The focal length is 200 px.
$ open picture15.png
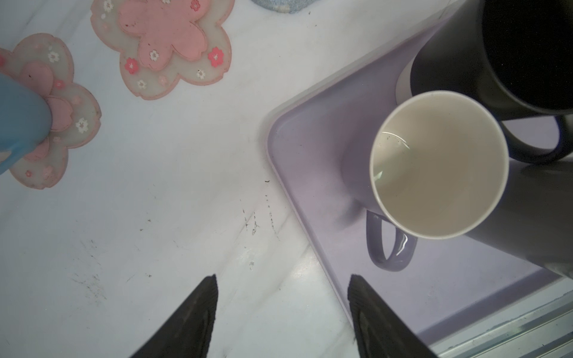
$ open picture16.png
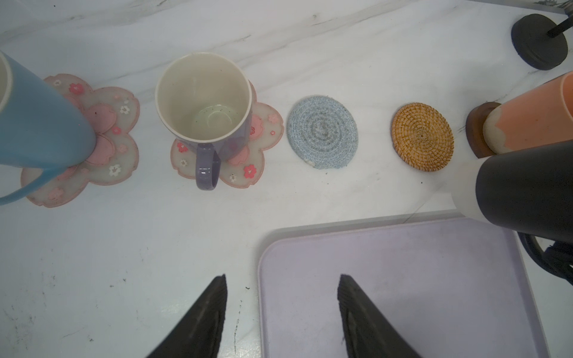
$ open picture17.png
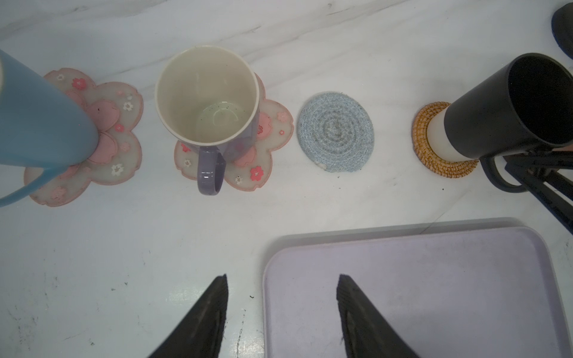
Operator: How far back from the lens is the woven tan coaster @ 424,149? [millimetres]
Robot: 282 millimeters
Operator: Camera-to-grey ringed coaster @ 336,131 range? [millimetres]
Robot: 271 millimeters
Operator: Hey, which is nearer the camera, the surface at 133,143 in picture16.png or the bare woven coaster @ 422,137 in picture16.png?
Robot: the surface at 133,143 in picture16.png
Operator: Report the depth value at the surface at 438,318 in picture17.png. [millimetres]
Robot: 248 millimeters
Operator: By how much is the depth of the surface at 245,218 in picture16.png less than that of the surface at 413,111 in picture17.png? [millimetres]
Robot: 40 millimeters
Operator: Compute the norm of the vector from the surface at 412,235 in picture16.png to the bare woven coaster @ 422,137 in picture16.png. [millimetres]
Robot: 146 millimeters
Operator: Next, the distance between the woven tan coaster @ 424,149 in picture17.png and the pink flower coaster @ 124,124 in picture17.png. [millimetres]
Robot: 395 millimeters
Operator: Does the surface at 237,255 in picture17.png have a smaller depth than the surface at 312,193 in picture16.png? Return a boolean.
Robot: true
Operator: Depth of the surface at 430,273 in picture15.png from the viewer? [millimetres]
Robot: 214 millimeters
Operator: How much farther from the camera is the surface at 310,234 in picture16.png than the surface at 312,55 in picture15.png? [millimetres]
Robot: 53 millimeters
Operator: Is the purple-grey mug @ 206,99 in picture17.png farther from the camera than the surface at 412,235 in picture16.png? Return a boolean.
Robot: false
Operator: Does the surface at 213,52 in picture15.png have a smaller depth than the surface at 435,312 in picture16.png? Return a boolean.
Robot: true
